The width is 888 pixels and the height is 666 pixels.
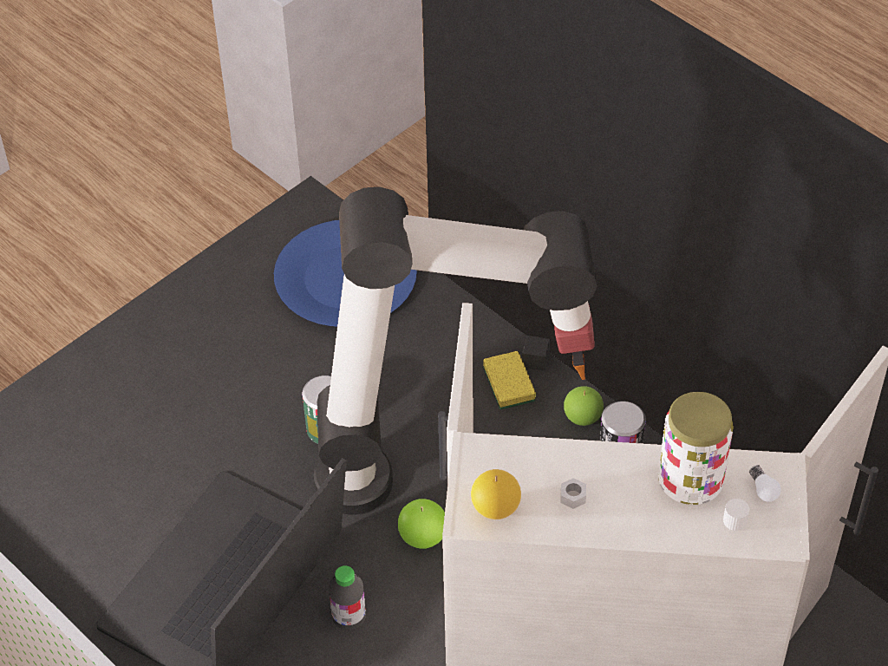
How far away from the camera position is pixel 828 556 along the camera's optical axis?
2906 mm

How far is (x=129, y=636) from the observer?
298.4 cm

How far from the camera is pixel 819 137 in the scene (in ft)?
9.834

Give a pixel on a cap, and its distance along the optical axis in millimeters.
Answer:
[736, 514], 2360 millimeters

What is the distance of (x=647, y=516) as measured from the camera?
239.4 cm

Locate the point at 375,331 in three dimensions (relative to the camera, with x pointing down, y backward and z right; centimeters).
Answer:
(-0.2, -281.9, -10.4)

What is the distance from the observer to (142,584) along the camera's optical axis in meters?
3.045

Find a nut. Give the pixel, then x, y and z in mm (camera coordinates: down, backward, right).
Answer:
(576, 487), at (200, -2415, 171)

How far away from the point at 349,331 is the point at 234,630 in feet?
1.596

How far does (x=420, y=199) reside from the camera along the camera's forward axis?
14.717ft

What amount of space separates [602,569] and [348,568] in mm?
637

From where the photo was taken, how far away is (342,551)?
10.154 feet

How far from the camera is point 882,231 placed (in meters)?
3.017

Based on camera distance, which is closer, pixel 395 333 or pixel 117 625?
pixel 117 625

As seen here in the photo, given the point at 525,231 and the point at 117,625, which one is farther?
the point at 117,625

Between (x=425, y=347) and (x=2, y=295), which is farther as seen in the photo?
(x=2, y=295)

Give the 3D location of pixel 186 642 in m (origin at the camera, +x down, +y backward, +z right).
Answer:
(0.492, -2.974, -0.411)

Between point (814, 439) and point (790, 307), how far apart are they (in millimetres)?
874

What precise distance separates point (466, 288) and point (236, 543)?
1.210 metres
